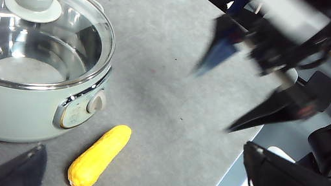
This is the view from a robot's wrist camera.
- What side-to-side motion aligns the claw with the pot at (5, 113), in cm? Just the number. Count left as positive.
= 17.0
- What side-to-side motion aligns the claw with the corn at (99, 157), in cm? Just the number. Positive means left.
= 6.8
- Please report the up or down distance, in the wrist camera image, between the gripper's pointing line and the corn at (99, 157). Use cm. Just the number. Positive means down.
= 16.6
